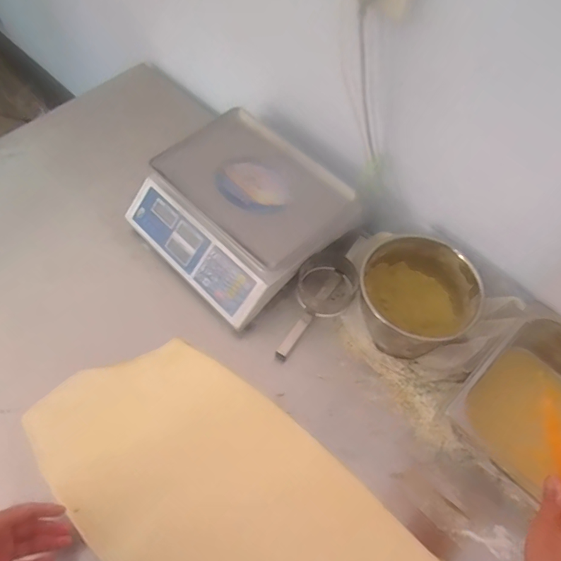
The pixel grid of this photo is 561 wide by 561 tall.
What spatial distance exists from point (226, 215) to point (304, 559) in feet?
1.833

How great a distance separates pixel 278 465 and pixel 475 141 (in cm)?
58.9

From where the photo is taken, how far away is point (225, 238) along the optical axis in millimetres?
784

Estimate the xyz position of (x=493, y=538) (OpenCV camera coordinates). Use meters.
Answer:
(0.311, 0.377, 0.648)

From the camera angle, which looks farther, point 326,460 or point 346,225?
point 346,225

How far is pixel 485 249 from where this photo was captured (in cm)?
76.5

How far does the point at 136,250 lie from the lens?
0.905 metres

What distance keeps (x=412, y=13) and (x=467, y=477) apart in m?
0.673

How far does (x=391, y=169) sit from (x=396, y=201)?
60 millimetres

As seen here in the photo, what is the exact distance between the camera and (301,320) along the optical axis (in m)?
0.791

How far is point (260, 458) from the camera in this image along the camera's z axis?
2.296 feet

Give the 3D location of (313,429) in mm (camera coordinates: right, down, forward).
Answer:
(53, 243, 723)

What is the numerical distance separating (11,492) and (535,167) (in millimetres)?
920

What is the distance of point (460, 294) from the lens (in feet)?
2.583

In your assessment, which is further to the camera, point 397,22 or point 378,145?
point 378,145

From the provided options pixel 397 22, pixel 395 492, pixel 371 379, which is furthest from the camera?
pixel 371 379

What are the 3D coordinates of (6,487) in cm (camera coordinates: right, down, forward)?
(-41.1, 31.0, 65.3)

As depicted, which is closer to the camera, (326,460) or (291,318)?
(326,460)

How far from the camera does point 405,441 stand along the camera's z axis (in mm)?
710

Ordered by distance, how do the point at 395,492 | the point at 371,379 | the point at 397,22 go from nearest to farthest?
the point at 397,22 < the point at 395,492 < the point at 371,379

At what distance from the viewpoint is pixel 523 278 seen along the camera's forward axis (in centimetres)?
74.0

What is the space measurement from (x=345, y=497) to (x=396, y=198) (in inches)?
20.05

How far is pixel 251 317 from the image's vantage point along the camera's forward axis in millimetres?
771
